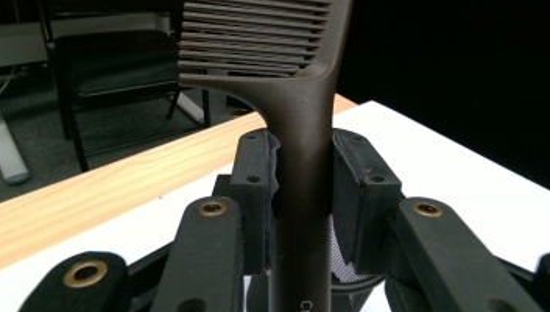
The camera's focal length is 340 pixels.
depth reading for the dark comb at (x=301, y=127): 3.8in
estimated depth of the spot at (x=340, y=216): 3.6in
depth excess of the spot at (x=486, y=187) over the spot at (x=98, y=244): 5.8in
